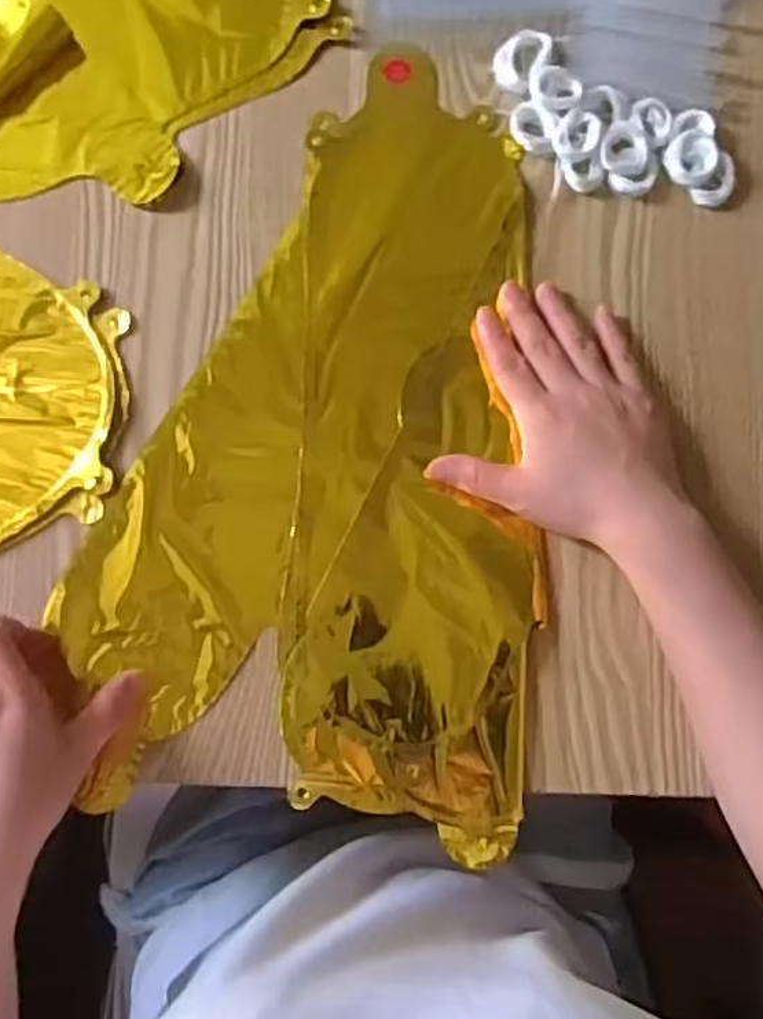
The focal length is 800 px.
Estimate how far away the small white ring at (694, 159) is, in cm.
44.2
